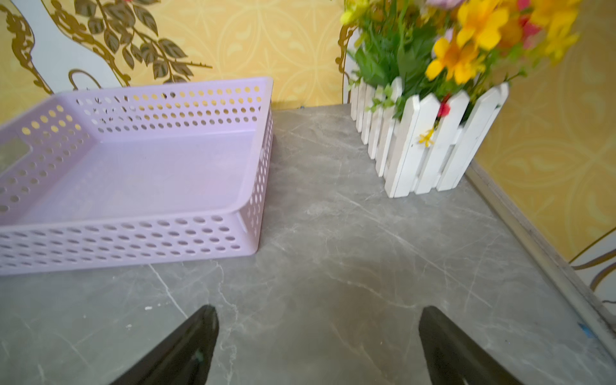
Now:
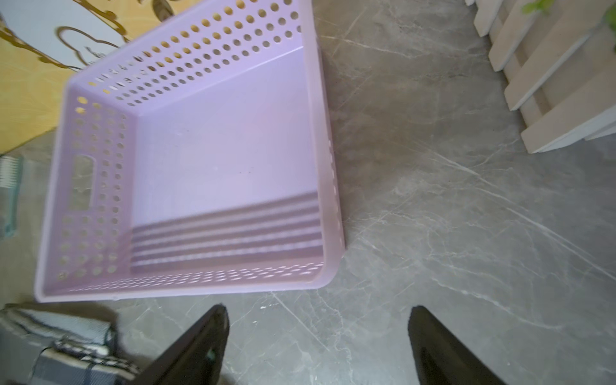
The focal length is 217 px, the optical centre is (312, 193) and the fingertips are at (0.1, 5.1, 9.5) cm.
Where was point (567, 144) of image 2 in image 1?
[407, 194]
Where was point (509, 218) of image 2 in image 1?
[379, 232]
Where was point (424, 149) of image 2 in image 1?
[329, 189]
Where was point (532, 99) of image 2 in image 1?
[386, 168]
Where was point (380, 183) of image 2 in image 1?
[297, 206]
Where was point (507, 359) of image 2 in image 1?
[380, 338]
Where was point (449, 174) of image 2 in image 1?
[343, 204]
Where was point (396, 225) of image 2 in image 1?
[303, 234]
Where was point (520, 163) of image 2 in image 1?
[384, 202]
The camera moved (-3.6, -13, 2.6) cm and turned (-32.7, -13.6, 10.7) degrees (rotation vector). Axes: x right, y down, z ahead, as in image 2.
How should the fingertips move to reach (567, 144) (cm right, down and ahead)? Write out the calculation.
Same point in image 1: (407, 194)
Lens distortion: small
With the camera's turn undone = (407, 194) rotated by (32.7, 13.6, -10.7) degrees = (495, 8)
Disparity in y = 8 − 144 = -136 px
Pixels from centre = 8 − 193 = -185 px
Depth = (focal length × move down − pixels from centre × move ahead) ÷ disparity = (217 × (-13) − (-185) × 2.6) ÷ (-136) = (-2821 − (-481)) ÷ (-136) = -2340 ÷ (-136) = 17.2 cm
Right of the camera ≈ 20.3 cm
Down from the camera ≈ -3.6 cm
Offset = (right, down, depth) − fingertips = (20.3, -3.6, 17.2) − (0.1, 5.1, 9.5) = (20.2, -8.7, 7.7) cm
Would closing now pinch that exact spot? no
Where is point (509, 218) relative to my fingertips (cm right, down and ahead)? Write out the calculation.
Same point in image 1: (379, 232)
Lens distortion: small
With the camera's turn undone = (379, 232) rotated by (32.7, 13.6, -10.7) degrees = (446, 77)
Disparity in y = 77 − 218 = -141 px
Pixels from centre = 77 − 193 = -116 px
Depth = (focal length × move down − pixels from centre × move ahead) ÷ disparity = (217 × (-13) − (-116) × 2.6) ÷ (-141) = (-2821 − (-301.6)) ÷ (-141) = -2519.4 ÷ (-141) = 17.9 cm
Right of the camera ≈ 16.3 cm
Down from the camera ≈ 1.9 cm
Offset = (right, down, depth) − fingertips = (16.3, 1.9, 17.9) − (0.1, 5.1, 9.5) = (16.2, -3.2, 8.4) cm
Would closing now pinch that exact spot? no
